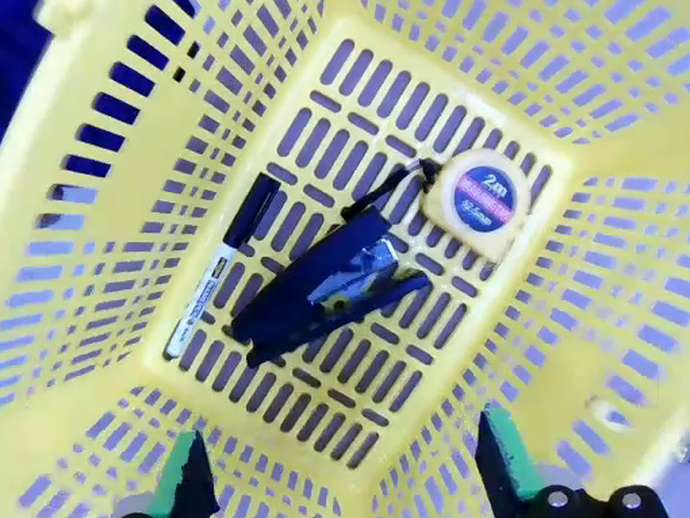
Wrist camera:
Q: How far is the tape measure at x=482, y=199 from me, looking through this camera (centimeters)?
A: Maybe 29.1 centimeters.
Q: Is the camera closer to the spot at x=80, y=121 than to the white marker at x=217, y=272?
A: Yes
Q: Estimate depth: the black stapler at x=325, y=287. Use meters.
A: Close to 0.295 meters.
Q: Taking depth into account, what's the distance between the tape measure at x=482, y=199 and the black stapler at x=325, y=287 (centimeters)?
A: I'd say 11.0 centimeters.
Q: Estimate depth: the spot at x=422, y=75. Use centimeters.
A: It's roughly 30.5 centimeters from the lens.
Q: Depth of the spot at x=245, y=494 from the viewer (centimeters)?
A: Close to 27.2 centimeters.
